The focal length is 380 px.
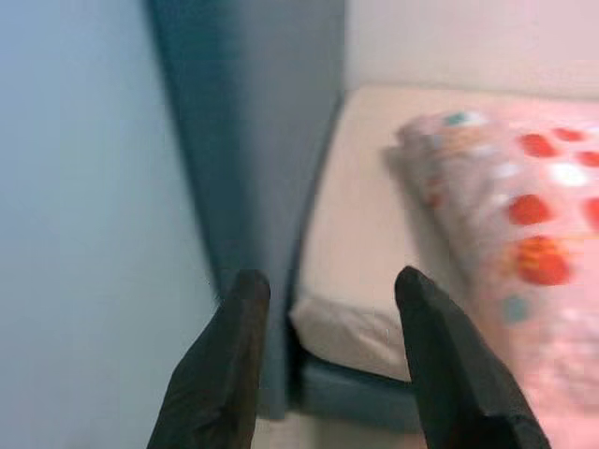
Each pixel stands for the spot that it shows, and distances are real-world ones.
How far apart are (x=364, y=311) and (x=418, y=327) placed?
20.04 inches

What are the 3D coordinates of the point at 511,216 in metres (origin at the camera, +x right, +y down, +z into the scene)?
(0.278, -0.009, 0.505)

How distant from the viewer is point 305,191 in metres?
0.748

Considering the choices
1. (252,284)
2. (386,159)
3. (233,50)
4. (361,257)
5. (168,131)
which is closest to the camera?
(252,284)

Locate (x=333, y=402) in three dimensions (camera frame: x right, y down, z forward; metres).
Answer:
(0.063, 0.363, 0.768)

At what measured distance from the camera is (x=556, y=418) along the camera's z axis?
0.380 metres

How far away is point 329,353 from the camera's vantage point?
65.3 cm

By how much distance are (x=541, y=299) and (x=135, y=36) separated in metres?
0.488

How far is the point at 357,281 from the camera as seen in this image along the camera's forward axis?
0.613 meters

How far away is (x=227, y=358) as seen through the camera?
69 mm

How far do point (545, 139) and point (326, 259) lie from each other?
40.3cm

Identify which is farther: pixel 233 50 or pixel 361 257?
pixel 361 257

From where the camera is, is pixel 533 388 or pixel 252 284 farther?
pixel 533 388

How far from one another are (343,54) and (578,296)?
92.6 cm

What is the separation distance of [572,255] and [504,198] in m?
0.123

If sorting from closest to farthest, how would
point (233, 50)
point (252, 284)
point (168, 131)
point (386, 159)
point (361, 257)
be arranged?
point (252, 284) → point (233, 50) → point (168, 131) → point (361, 257) → point (386, 159)

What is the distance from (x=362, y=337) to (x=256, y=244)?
236 millimetres

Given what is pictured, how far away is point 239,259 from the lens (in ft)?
1.659

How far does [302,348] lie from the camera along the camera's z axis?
0.709 meters

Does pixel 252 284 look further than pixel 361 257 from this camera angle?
No

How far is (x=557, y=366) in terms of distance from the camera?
388mm

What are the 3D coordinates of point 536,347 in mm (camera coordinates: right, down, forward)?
(248, 131, 399)

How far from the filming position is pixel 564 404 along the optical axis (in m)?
0.383
